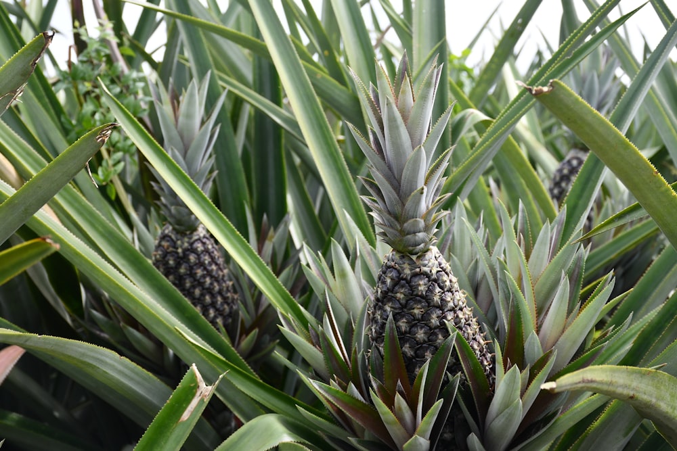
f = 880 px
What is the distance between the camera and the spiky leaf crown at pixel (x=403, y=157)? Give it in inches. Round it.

33 inches.

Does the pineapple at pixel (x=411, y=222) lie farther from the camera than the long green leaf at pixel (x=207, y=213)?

No.

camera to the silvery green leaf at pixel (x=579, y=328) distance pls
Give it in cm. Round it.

86 centimetres.

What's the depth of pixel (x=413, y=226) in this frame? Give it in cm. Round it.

83 centimetres.

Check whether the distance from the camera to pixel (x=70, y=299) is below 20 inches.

No.

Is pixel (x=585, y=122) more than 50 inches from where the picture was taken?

No.

